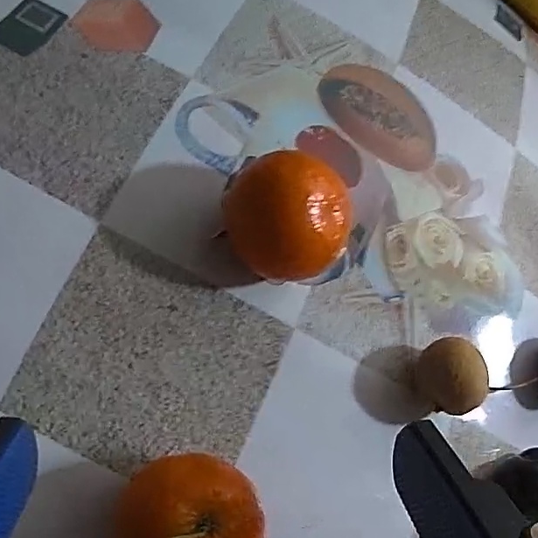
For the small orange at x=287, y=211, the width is 1.4 inches.
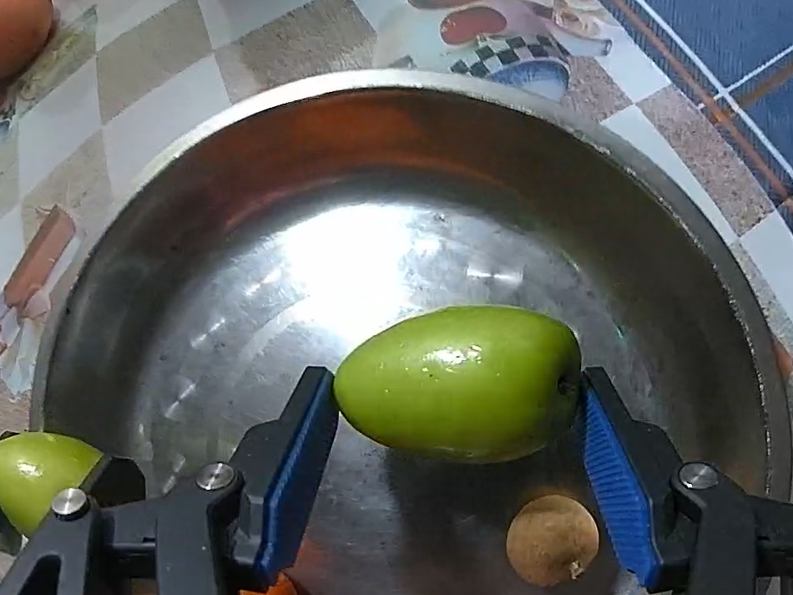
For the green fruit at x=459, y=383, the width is 1.3 inches.
